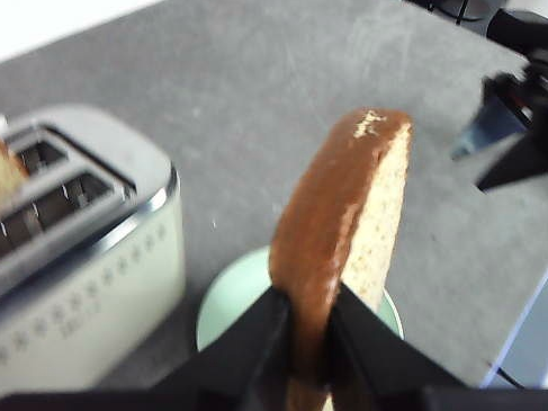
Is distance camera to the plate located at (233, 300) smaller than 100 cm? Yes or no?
yes
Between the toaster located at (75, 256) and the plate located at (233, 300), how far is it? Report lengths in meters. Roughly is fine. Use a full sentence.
The straight-line distance between the plate located at (233, 300) and the toaster located at (75, 256) is 0.21 m.
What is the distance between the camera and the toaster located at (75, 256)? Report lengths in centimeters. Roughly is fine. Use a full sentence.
The z-distance from the camera to the toaster located at (75, 256) is 35 cm.
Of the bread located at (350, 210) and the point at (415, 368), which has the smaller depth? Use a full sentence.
Between the bread located at (350, 210) and the point at (415, 368), the one more in the foreground is the point at (415, 368).
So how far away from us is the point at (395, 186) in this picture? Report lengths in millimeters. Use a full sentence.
In camera coordinates, the point at (395, 186) has a depth of 147 mm.
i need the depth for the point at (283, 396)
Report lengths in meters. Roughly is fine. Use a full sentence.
In camera coordinates, the point at (283, 396) has a depth of 0.11 m.
